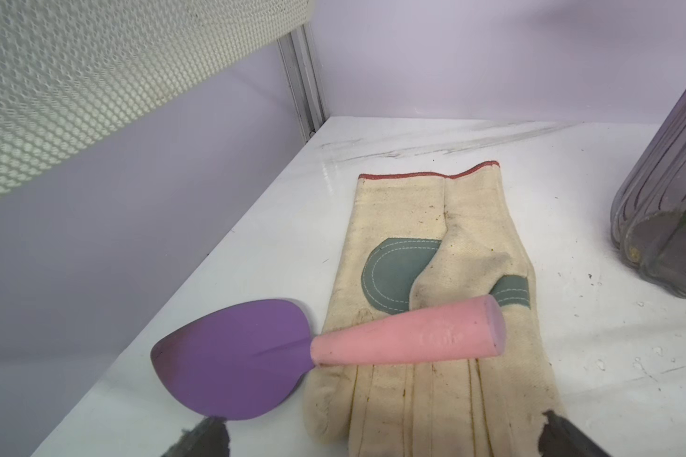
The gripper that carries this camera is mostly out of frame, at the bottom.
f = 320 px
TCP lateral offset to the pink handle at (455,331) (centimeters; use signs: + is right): 3
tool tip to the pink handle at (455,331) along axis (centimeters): 5
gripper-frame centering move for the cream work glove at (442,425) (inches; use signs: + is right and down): [1, 2]
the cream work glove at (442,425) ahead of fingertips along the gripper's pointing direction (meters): 0.04
